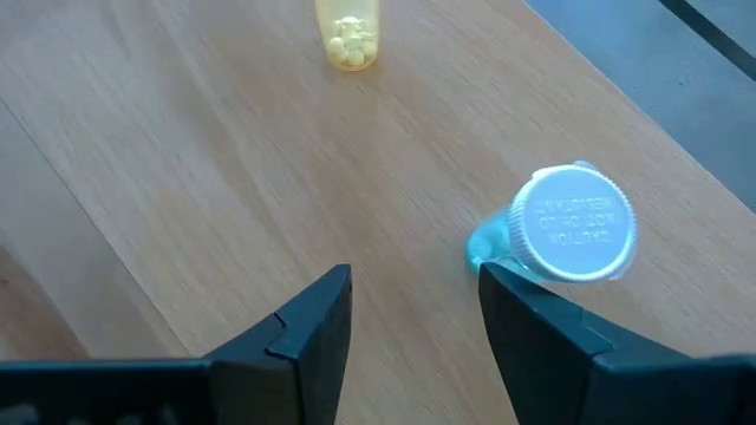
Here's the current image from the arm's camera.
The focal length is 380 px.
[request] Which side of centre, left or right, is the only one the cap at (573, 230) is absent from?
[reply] left
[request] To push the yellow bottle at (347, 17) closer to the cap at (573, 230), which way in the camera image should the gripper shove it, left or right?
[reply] right
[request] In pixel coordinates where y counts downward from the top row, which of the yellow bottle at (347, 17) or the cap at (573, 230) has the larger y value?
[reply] the cap
